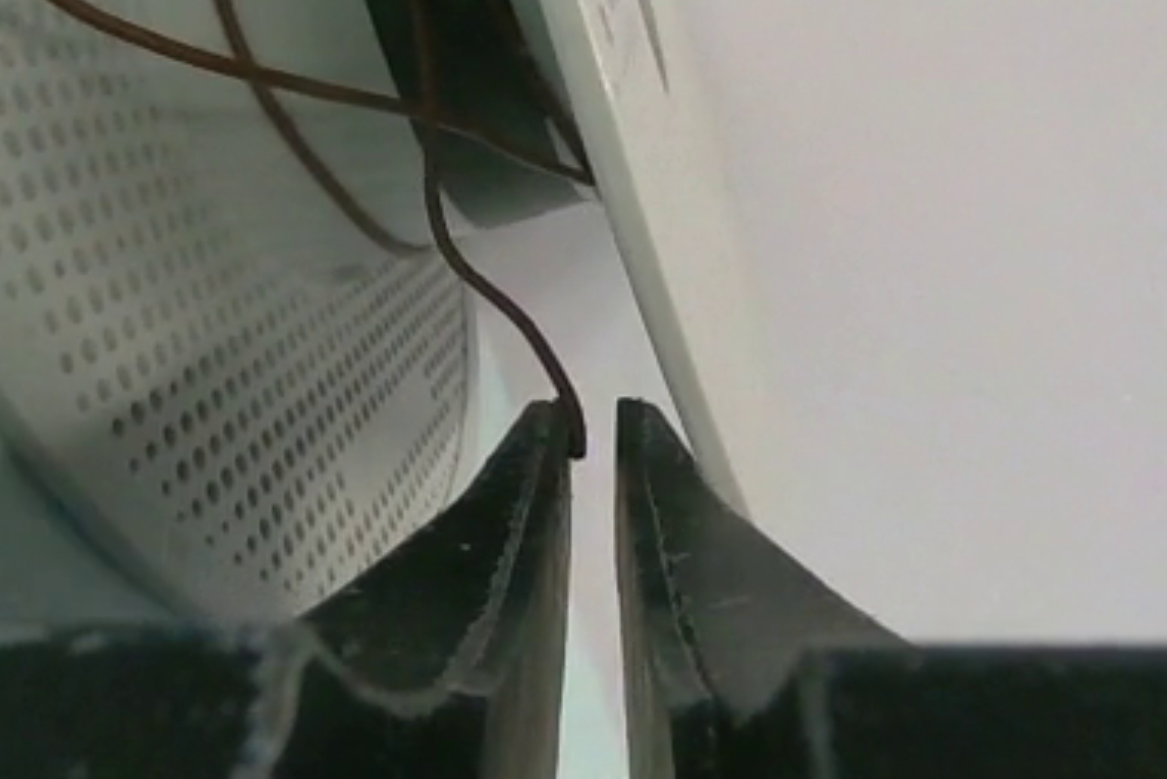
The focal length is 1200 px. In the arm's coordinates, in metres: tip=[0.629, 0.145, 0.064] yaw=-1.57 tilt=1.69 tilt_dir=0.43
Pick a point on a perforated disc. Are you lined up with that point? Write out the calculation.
Perforated disc: at (233, 383)
Going straight down, the gripper lands at: (206, 492)
Gap right in the image ≈ -0.005 m (measured in the arm's xy plane; from this camera angle, the point appears right of the landing spot)
Gap up in the image ≈ 0.019 m
Image right, in the arm's axes = (cos(yaw), sin(yaw)) = (cos(-1.57), sin(-1.57)) = (0.001, -1.000)
Image up, in the arm's axes = (-sin(yaw), cos(yaw)) = (1.000, 0.001)
Move = gap right × image right + gap up × image up = -0.005 × (0.001, -1.000) + 0.019 × (1.000, 0.001) = (0.019, 0.005) m
Goal = tip + move = (0.629, 0.145) + (0.019, 0.005) = (0.648, 0.150) m
Length of the move = √(0.019² + 0.005²) = 0.01965 m
Lined up (within 0.02 m)? 0.01965 < 0.02, so yes
